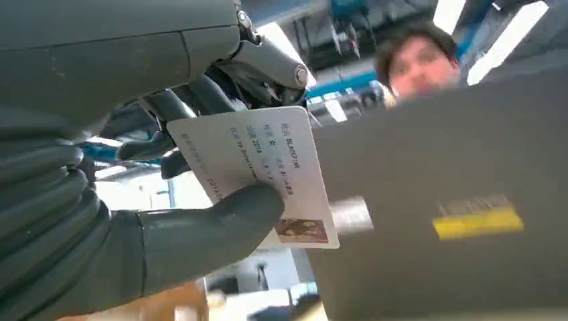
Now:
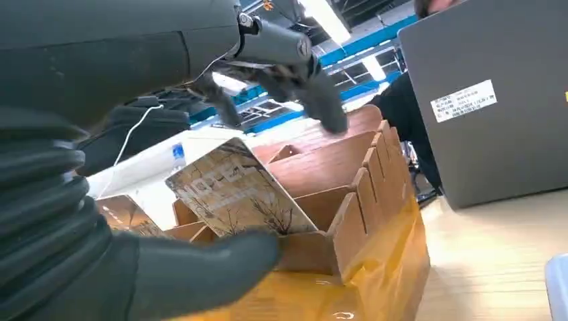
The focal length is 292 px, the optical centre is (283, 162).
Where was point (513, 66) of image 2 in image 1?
[386, 192]
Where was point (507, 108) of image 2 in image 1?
[382, 235]
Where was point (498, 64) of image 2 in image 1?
[370, 187]
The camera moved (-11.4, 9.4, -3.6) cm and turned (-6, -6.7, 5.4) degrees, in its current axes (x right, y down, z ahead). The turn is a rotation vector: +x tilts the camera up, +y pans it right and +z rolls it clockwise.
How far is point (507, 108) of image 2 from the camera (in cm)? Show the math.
Match in image 1: (382, 235)
Lens distortion: small
With the camera's turn undone = (382, 235) rotated by (6, 6.7, -5.4) degrees = (425, 195)
Shift in y = 195 − 108 = 87 px
Pixels from centre = 195 − 162 = 33 px
Depth = (focal length × move down − pixels from centre × move ahead) ÷ shift = (292 × 9.4 − 33 × (-3.6)) ÷ 87 = (2744.8 − (-118.8)) ÷ 87 = 2863.6 ÷ 87 = 32.9 cm
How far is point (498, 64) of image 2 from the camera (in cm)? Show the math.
Match in image 1: (370, 187)
Lens distortion: small
With the camera's turn undone = (370, 187) rotated by (6, 6.7, -5.4) degrees = (409, 146)
Shift in x = 409 − 498 = -89 px
Pixels from centre = 409 − 283 = 126 px
Depth = (focal length × move right − pixels from centre × move ahead) ÷ shift = (292 × (-11.4) − 126 × (-3.6)) ÷ (-89) = (-3328.8 − (-453.6)) ÷ (-89) = -2875.2 ÷ (-89) = 32.3 cm
